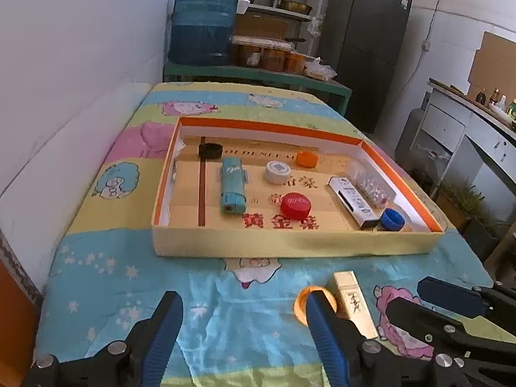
Query: In top-left-origin pixel coordinates, is the y of the orange cap seen at (307, 158) minus the y of the blue cap seen at (391, 220) negative or positive?
Result: negative
Query: If the picture were mirrored vertically, on which side of the round lid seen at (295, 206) would the blue cap seen at (391, 220) show up, left or right?
Result: right
Query: Suppose the round lid stays put and the blue cap seen at (391, 220) gets nudged away from it. Seen from the camera, does the blue cap seen at (391, 220) slide right or left?
Result: right
